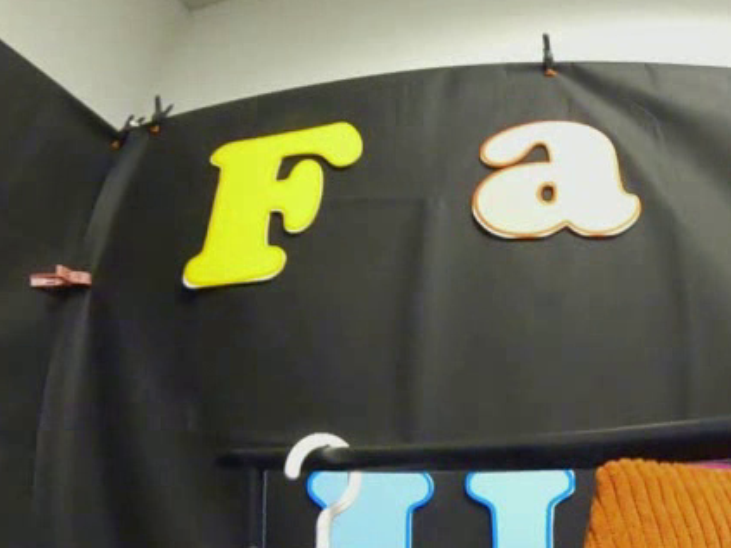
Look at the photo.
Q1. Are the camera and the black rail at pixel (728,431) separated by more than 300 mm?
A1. no

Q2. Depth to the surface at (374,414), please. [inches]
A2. 26.0 in

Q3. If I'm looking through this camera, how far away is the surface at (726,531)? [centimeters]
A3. 10.1 cm

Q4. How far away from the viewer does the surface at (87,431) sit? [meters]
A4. 0.802 m

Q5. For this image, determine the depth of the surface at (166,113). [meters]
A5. 1.158 m

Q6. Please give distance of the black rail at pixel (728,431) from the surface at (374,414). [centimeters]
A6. 53.5 cm

